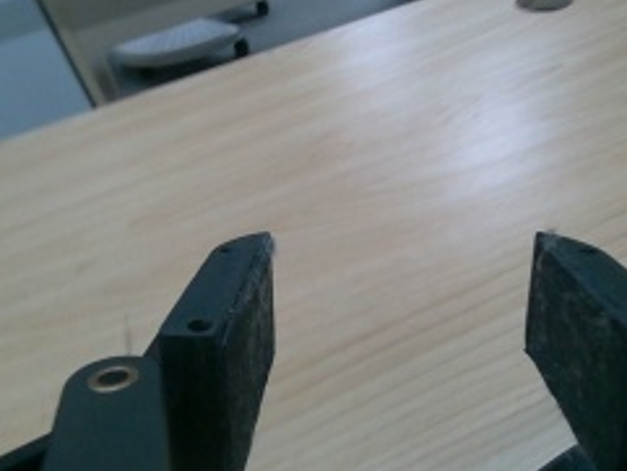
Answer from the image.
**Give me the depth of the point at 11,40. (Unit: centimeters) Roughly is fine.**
125

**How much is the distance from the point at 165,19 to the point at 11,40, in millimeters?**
358

